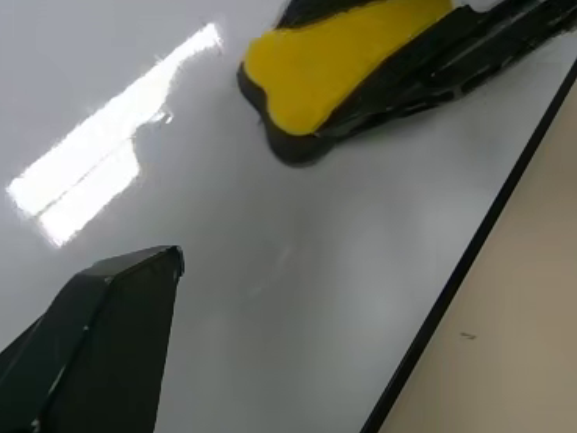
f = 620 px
Estimate, in the real 3D scene, the distance from the spot at [296, 157] to the eraser seen at [346, 64]. In centimetres, please. 3.0
Does the camera see the spot at [438, 275] from a shorter distance than the spot at [374, 50]? No
Report the point-to-point distance between the spot at [494, 219] and the spot at [374, 50]. In centimetres, please. 7.6
Using depth, how far is the spot at [139, 357] from the spot at [71, 304] (centimetres)? 1.4
distance the spot at [438, 275] and the spot at [447, 254]
In centimetres, please. 0.8
